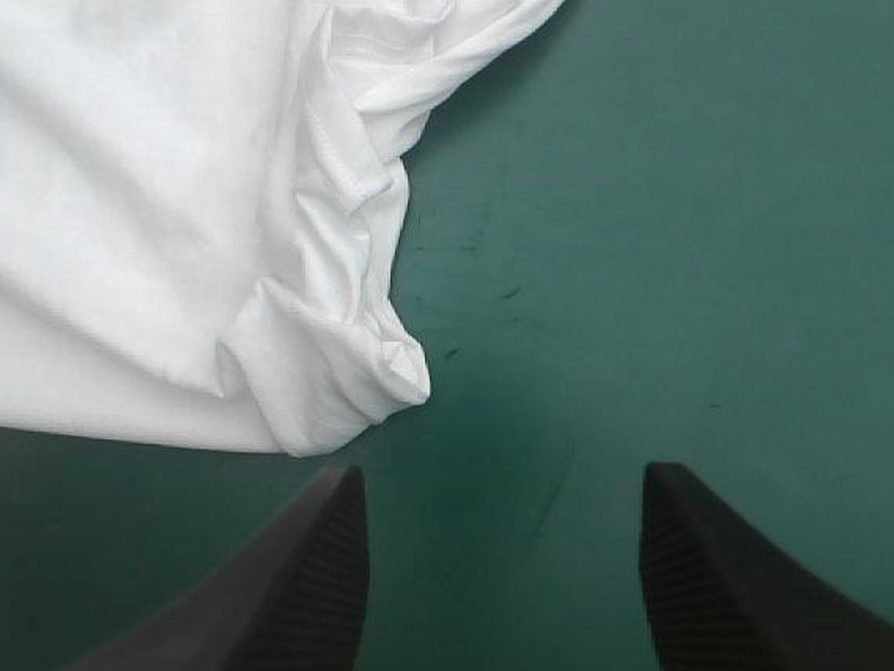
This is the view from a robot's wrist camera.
Query: Could you tell me the side and height adjustment to line the gripper up with the white fabric at (197,133)?
Result: left by 4.3 inches, then up by 1.3 inches
Query: How deep is the white fabric at (197,133) relative to the fingertips, in the gripper's pointing direction?
Result: 7.5 inches
